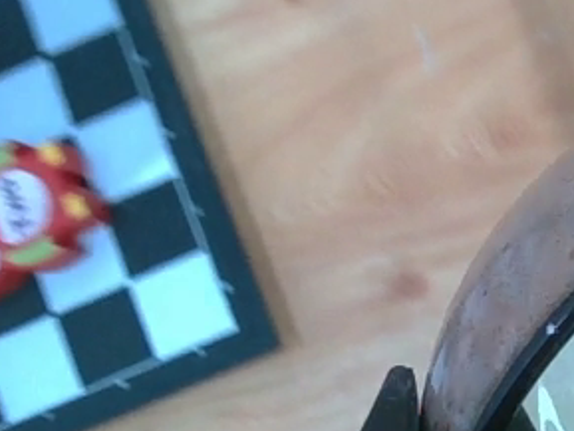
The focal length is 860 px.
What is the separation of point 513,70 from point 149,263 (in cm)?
17.6

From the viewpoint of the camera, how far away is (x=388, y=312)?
36.9 cm

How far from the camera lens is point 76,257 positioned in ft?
1.248

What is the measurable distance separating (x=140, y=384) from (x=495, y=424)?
294 mm

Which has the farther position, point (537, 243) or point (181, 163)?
point (181, 163)

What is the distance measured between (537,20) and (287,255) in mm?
151

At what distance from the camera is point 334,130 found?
388 mm

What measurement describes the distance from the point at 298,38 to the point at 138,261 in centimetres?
12.1

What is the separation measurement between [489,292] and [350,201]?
10.83 inches

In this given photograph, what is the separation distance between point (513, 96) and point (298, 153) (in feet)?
0.321

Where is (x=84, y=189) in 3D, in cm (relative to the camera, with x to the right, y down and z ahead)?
(-8.1, -1.0, 38.0)

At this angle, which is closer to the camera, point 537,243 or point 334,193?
point 537,243

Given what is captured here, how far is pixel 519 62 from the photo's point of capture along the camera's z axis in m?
0.371

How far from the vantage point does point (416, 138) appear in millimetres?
377

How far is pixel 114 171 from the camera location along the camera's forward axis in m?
0.388

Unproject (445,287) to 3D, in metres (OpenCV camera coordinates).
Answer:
(0.069, 0.031, 0.364)

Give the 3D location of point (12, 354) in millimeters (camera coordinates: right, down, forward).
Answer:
(-113, 60, 388)

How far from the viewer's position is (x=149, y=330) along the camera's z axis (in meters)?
0.374

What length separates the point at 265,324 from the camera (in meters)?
0.360

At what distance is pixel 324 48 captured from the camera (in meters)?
0.395
